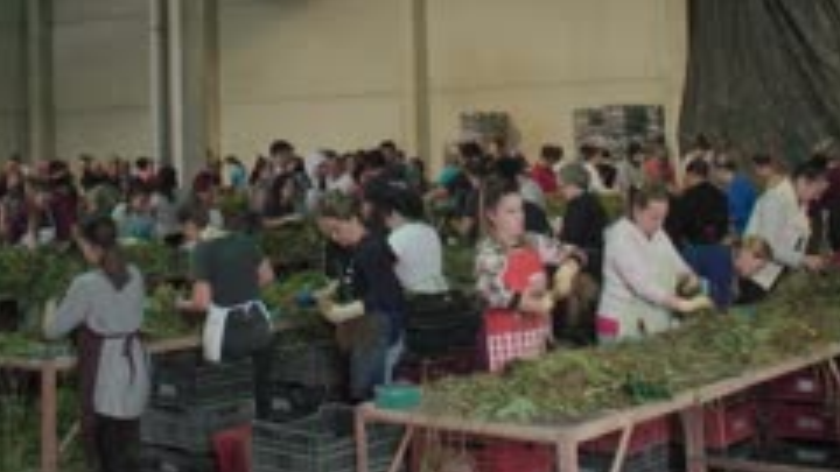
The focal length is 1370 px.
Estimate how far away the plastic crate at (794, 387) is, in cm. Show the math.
Edges: (759, 391), (829, 388)
Real size ≈ 35.6 cm
Size in pixels = √((829 − 759)² + (391 − 388)²) = 70 px
Depth = focal length × real size ÷ size in pixels = 1370 × 35.6 ÷ 70 = 696.7 cm
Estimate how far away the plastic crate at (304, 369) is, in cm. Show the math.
Edges: (272, 368), (345, 368)
Real size ≈ 37.3 cm
Size in pixels = 345 − 272 = 73 px
Depth = focal length × real size ÷ size in pixels = 1370 × 37.3 ÷ 73 = 700.0 cm
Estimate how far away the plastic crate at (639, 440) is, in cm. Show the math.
Edges: (580, 451), (672, 426)
Real size ≈ 37.9 cm
Size in pixels = √((672 − 580)² + (451 − 426)²) = 95 px
Depth = focal length × real size ÷ size in pixels = 1370 × 37.9 ÷ 95 = 546.6 cm
